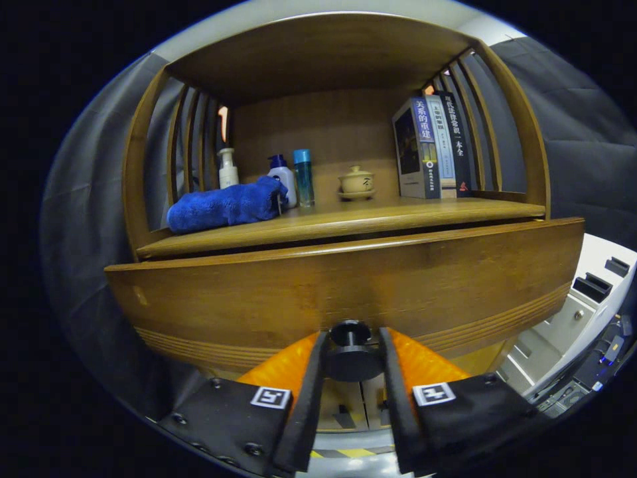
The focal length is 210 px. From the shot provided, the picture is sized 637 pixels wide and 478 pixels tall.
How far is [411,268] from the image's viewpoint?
0.433ft

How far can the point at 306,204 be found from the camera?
476 millimetres

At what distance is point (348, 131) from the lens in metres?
0.49

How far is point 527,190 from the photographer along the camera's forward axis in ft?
0.56

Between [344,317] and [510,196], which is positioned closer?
[344,317]

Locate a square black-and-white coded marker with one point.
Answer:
[270, 396]

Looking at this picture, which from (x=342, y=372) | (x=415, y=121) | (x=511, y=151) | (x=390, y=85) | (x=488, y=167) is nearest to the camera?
(x=342, y=372)

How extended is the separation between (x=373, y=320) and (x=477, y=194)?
34.3 cm

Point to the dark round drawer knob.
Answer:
[350,362]

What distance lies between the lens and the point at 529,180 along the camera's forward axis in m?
0.16

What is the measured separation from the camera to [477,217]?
6.47 inches

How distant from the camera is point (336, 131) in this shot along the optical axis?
0.50m

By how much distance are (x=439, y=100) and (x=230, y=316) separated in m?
0.51

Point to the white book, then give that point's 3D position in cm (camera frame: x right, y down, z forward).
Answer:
(443, 150), at (22.5, -19.4, 31.5)

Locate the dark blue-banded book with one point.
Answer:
(417,150)

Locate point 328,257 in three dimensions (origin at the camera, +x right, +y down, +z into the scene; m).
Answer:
(0.006, 0.014, 0.136)

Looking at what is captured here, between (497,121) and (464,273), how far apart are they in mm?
321

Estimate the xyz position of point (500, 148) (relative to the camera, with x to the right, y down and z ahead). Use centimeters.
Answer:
(28.7, -17.6, 21.8)

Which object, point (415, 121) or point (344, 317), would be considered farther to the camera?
point (415, 121)

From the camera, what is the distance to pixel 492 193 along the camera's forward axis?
25.8 cm

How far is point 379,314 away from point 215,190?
0.994 ft
